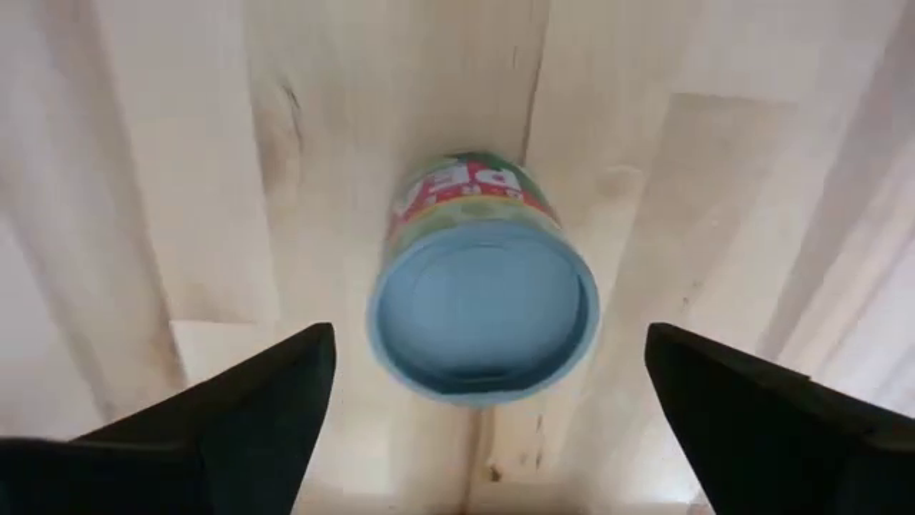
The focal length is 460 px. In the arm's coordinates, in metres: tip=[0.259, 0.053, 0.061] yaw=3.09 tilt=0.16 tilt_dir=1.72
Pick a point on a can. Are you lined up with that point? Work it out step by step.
Can: pixel (483, 309)
Spot straight below the gripper: (490, 291)
Error right in the image ~ -0.002 m
Error up in the image ~ -0.005 m
Image right, in the arm's axes = (cos(yaw), sin(yaw)) = (cos(3.09), sin(3.09)) = (-0.999, 0.052)
Image up, in the arm's axes = (-sin(yaw), cos(yaw)) = (-0.052, -0.999)
Move = error right * image right + error up * image up = -0.002 * (-0.999, 0.052) + (-0.005) * (-0.052, -0.999) = (0.002, 0.005) m
Target = tip + move = (0.259, 0.053) + (0.002, 0.005) = (0.261, 0.058) m
Distance to move = sqrt(0.002**2 + 0.005**2) = 0.005 m
Lined up (within 0.02 m)? 0.005 < 0.02, so yes
